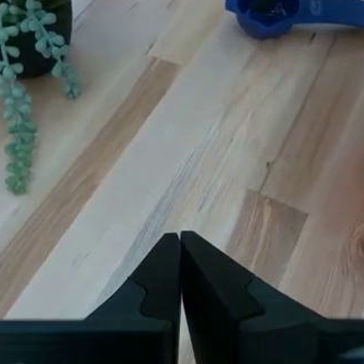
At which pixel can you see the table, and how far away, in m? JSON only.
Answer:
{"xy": [331, 86], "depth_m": 0.287}

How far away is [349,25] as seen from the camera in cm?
30.0

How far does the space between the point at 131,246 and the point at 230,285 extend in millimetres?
164

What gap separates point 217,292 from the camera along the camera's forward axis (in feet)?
0.229

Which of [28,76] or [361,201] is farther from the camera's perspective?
[28,76]

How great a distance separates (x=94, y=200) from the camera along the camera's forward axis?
0.810 feet

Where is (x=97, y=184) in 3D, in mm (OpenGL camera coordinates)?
(-60, -2, -253)

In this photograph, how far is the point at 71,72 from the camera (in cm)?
28.3

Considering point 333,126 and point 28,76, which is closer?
point 333,126

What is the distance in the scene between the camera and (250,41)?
0.317 metres

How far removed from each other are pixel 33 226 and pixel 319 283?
18.2 cm

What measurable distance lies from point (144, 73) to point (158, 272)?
0.255 metres

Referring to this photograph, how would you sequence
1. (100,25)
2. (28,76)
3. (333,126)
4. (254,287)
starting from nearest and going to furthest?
(254,287), (333,126), (28,76), (100,25)

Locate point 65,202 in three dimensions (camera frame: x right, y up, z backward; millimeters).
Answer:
(-81, -15, -247)

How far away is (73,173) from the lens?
258mm

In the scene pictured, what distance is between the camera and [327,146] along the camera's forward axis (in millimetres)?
260

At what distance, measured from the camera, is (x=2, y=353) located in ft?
0.112

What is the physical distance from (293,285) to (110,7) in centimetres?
30.2
